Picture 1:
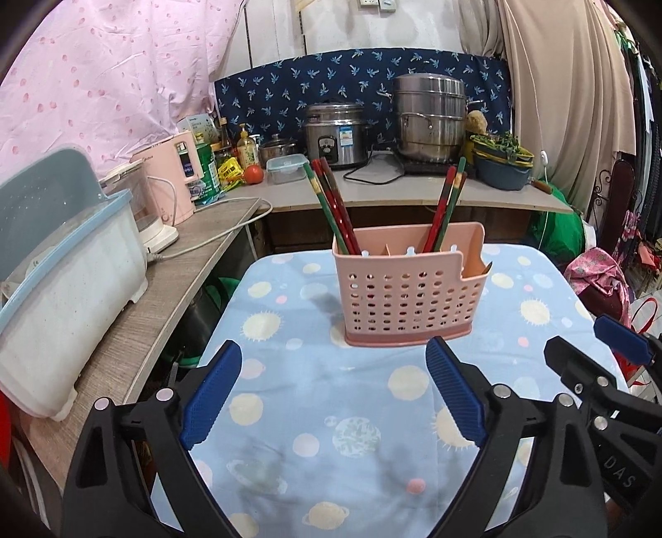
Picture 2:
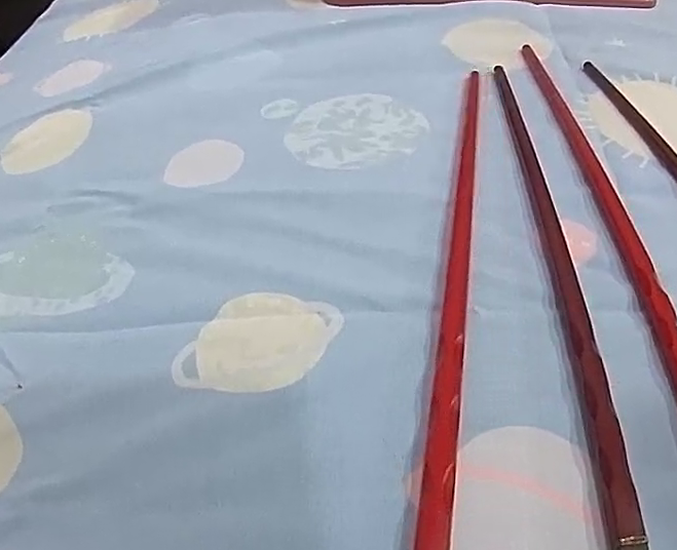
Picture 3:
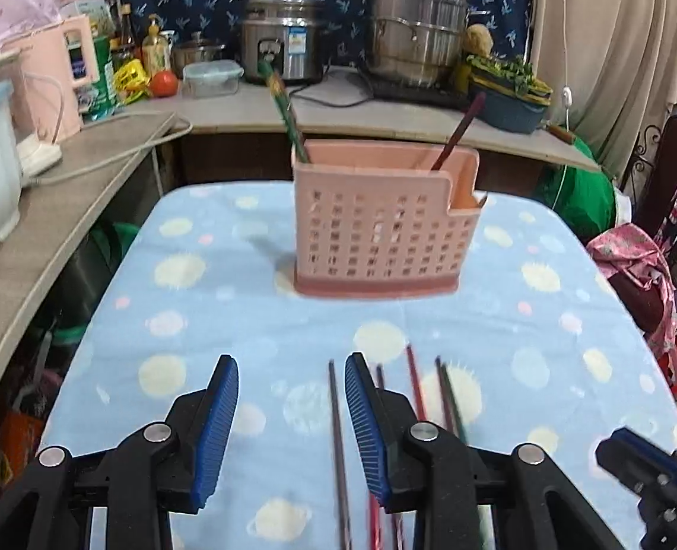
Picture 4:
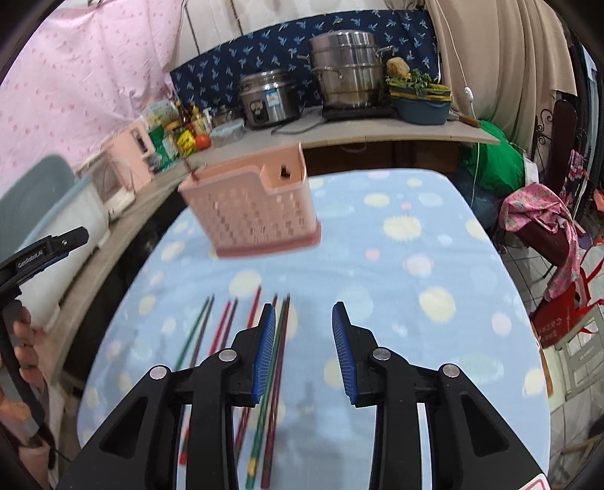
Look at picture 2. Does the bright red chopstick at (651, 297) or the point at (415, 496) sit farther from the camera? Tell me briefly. The bright red chopstick at (651, 297), I'd say.
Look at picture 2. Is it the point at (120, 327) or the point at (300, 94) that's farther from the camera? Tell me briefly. It would be the point at (300, 94).
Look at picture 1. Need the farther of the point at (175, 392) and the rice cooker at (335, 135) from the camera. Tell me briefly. The rice cooker at (335, 135), it's more distant.
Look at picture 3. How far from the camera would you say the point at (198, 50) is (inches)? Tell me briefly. Close to 35.7 in.
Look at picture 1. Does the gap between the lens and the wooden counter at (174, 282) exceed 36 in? Nope
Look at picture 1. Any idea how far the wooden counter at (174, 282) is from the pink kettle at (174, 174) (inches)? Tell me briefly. About 14.4 in, straight-line.
